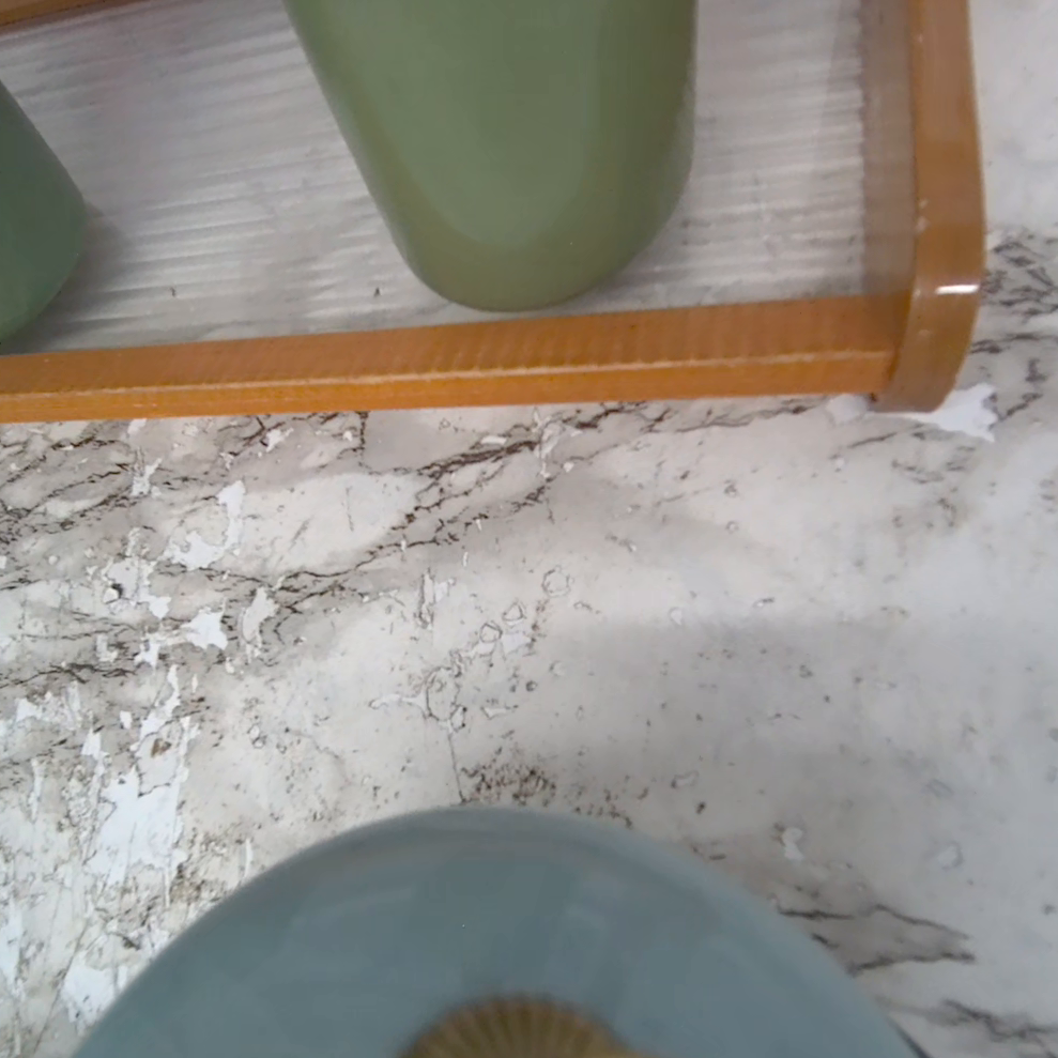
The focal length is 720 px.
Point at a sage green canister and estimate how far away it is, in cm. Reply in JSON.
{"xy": [512, 105], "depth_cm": 12.3}
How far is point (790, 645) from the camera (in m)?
0.149
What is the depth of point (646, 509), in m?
0.167
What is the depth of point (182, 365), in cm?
18.7
